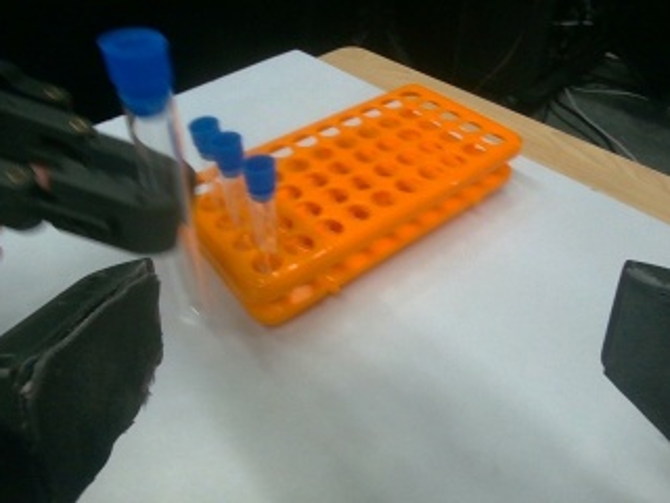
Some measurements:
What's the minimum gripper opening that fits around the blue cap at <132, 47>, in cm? 1.5 cm
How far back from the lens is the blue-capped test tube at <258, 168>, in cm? 21.3 cm
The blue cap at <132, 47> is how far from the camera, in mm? 118 mm
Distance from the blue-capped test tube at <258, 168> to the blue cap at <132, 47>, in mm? 98 mm
